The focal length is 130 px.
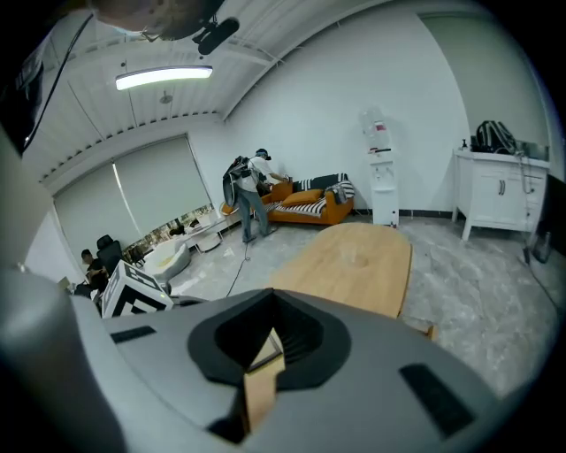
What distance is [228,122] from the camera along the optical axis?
2667 mm

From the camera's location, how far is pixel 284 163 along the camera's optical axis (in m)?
2.237

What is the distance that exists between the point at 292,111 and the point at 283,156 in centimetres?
75.0

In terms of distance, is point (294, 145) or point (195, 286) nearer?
point (195, 286)

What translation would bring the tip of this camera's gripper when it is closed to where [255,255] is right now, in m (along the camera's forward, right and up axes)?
(1.585, -0.262, -0.323)

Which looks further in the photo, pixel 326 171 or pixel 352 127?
pixel 326 171

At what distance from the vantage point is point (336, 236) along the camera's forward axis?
2.288ft

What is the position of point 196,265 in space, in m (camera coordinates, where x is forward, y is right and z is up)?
(1.900, -1.255, -0.630)

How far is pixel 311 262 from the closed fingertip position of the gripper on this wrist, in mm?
511

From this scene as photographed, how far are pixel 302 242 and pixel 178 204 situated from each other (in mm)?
2619

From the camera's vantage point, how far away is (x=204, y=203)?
284.7 centimetres

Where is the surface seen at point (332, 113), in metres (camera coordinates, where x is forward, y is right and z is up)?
(1.337, 0.716, 1.437)

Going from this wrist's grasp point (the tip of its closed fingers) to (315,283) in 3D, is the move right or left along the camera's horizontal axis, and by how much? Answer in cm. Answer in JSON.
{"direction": "right", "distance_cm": 15.2}

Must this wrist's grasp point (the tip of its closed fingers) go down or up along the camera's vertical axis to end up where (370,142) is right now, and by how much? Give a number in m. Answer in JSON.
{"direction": "up", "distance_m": 0.916}

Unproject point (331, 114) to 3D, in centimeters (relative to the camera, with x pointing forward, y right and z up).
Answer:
(134.8, 70.7, 143.0)

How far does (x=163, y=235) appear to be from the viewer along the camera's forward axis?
89.59 inches

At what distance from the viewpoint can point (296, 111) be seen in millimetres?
1610

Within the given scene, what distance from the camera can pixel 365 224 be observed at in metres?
0.704

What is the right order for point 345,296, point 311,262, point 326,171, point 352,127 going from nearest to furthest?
point 345,296 < point 311,262 < point 352,127 < point 326,171

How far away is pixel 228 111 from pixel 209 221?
2.492 meters

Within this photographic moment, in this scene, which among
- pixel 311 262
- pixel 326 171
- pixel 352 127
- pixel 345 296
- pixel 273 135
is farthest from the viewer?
pixel 273 135

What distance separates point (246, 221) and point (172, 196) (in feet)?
5.925

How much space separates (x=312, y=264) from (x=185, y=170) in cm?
316.5

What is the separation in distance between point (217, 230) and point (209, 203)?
0.696 metres

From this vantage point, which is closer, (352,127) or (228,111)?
(352,127)

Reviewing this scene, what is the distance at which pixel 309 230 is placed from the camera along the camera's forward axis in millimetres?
1821

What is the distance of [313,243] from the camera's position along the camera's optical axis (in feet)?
2.335
